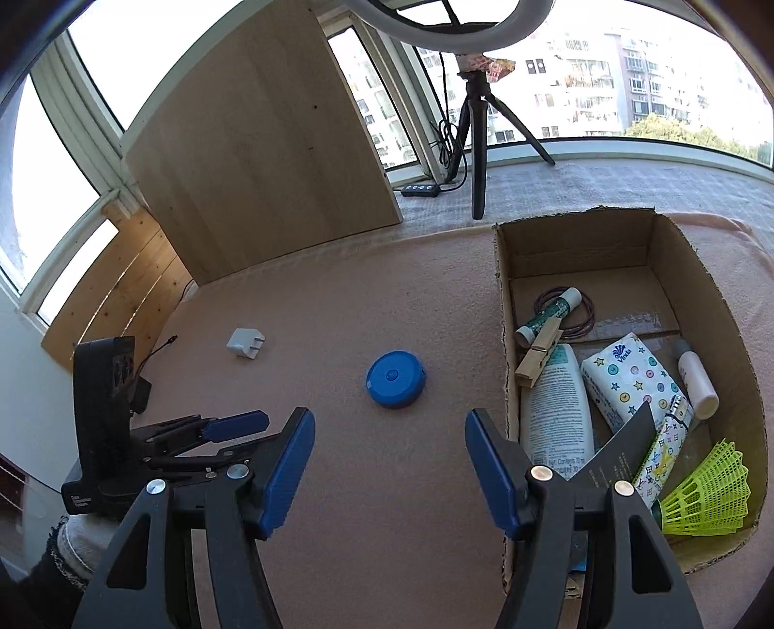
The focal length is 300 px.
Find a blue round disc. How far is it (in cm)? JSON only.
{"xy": [396, 376], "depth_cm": 24.3}
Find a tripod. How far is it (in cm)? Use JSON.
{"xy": [479, 97], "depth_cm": 27.0}
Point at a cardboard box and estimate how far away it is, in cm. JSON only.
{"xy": [632, 261], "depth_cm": 20.5}
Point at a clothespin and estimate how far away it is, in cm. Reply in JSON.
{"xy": [530, 367], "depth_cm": 17.1}
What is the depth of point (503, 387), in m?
0.213
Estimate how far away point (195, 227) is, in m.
0.501
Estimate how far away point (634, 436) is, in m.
0.118
